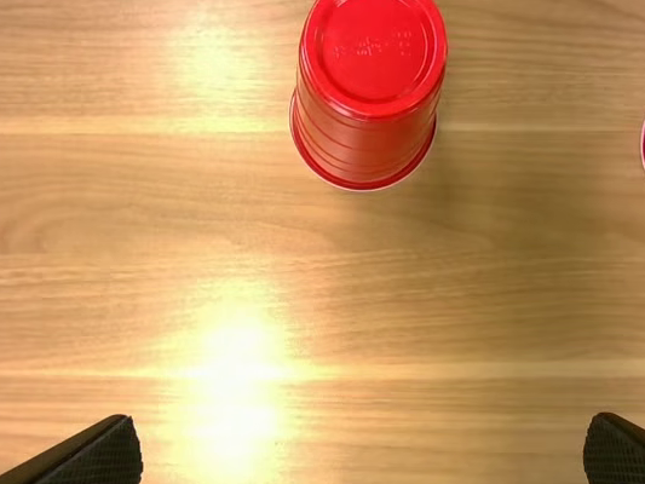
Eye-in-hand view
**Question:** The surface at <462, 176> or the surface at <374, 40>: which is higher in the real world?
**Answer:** The surface at <374, 40>.

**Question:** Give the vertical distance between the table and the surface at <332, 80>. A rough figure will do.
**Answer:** 11 cm.

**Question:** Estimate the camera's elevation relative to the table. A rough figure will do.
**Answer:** 31 cm.

